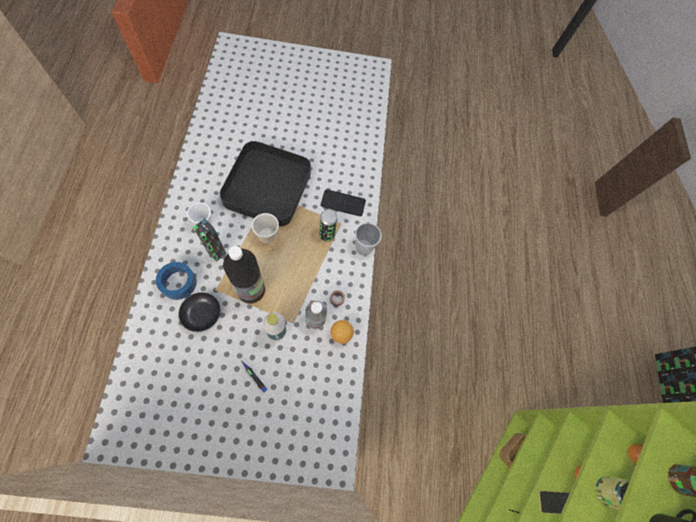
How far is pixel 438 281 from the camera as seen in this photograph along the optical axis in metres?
2.195

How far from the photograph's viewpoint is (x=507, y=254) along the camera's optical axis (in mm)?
2297

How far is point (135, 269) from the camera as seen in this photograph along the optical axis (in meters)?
2.061

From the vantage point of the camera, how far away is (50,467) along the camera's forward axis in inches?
36.72

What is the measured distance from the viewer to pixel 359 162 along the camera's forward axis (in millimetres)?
1491

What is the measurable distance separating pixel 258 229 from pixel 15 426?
4.866ft

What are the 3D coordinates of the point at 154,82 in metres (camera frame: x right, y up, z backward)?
(-1.200, 1.108, -2.497)

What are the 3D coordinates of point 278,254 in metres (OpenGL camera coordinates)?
(-0.228, 0.021, -1.326)

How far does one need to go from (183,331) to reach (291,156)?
69.4cm

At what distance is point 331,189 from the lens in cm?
143.7

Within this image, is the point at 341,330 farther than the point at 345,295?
No

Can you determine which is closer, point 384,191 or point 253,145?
point 253,145

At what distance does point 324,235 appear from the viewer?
1311mm

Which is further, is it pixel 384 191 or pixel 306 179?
pixel 384 191

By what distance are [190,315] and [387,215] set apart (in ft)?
4.498

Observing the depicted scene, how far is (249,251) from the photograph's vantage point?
3.473ft

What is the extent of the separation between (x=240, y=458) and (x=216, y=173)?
0.919 meters
